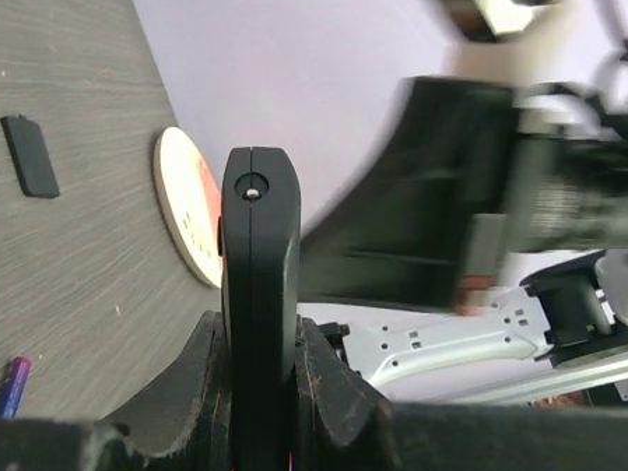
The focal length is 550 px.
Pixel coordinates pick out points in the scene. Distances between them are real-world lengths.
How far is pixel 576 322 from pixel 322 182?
0.40 meters

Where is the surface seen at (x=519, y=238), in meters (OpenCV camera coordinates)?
(0.092, 0.001, 0.253)

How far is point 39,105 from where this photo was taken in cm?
41.0

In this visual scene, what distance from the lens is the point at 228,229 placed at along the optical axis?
88mm

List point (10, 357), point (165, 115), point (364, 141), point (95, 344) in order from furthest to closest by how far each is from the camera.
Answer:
point (364, 141) → point (165, 115) → point (95, 344) → point (10, 357)

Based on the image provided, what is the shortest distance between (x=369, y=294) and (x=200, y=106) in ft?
1.95

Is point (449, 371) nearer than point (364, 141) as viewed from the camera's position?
No

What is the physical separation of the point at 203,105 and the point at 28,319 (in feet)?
1.68

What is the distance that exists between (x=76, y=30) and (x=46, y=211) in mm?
231

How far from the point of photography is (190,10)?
0.74 m

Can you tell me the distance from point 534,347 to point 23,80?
487mm

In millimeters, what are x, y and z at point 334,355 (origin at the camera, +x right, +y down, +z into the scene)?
(4, 24, 109)

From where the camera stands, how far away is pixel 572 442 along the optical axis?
1.36 inches

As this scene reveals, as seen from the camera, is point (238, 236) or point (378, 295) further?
point (378, 295)

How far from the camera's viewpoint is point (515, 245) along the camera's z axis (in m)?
0.25

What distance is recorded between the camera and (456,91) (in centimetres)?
22.7

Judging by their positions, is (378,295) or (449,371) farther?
(449,371)

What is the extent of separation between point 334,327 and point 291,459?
417 millimetres

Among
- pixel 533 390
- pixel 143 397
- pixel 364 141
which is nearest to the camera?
pixel 143 397

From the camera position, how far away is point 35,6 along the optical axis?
17.78 inches

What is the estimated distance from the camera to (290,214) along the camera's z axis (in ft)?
0.30

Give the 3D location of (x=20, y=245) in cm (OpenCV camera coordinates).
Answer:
(-18.6, 0.6, 33.5)

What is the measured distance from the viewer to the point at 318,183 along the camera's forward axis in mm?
798
